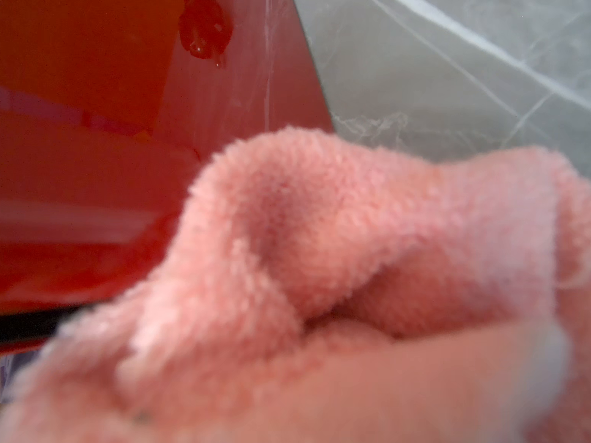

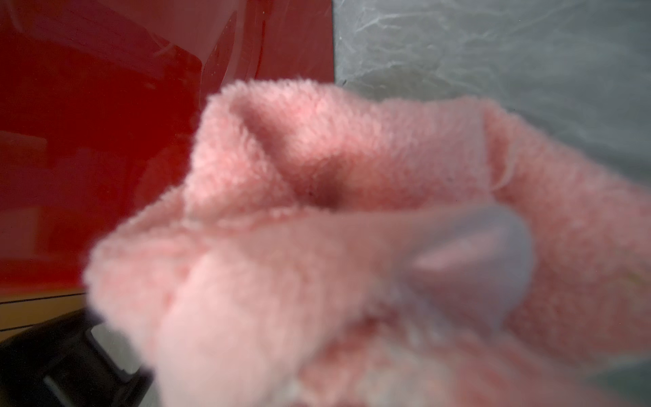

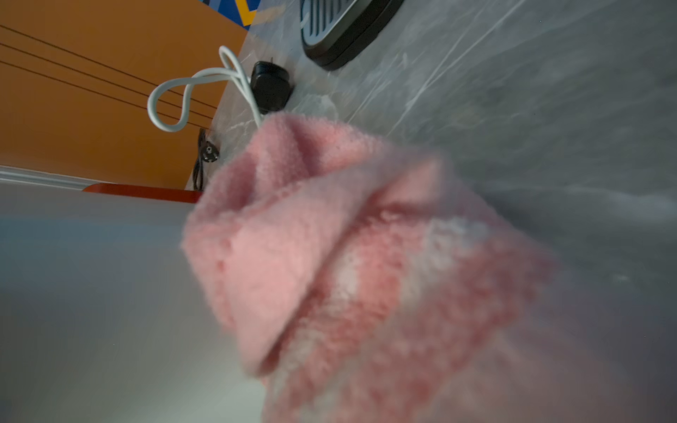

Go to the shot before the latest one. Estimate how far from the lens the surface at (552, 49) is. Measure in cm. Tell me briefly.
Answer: Maybe 7.9 centimetres.
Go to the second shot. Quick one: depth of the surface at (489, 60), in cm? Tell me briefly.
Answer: Around 9.0 centimetres.
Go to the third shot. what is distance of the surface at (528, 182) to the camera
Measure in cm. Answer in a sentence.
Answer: It's roughly 9.8 centimetres from the lens.
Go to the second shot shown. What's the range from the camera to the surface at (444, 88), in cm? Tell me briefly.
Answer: About 9.8 centimetres from the camera.
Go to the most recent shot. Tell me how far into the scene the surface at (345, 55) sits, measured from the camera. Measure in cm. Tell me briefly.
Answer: 19.7 centimetres, roughly.
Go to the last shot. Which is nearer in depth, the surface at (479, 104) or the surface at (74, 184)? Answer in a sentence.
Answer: Pretty sure it's the surface at (479, 104).
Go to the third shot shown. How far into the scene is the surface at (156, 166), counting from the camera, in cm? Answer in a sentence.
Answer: The camera is 72.2 centimetres from the surface at (156, 166).
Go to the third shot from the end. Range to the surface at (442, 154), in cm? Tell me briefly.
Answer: Maybe 9.4 centimetres.
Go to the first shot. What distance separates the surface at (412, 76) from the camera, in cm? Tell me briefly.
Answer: Approximately 10.4 centimetres.
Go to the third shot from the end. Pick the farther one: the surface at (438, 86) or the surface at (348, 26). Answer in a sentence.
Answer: The surface at (348, 26) lies farther out.
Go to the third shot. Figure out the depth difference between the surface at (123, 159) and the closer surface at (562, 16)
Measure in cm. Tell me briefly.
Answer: 57.7 centimetres, approximately.
